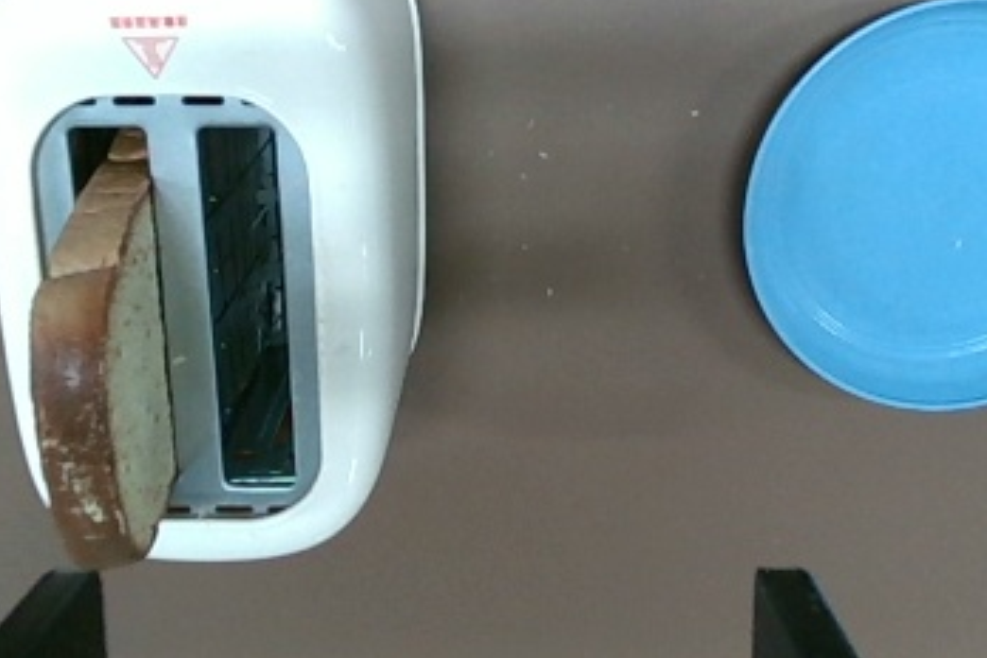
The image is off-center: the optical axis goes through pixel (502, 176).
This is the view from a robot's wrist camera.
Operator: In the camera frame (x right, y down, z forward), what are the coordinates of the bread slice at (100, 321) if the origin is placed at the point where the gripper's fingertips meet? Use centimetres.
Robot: -10.0, -2.2, 13.6
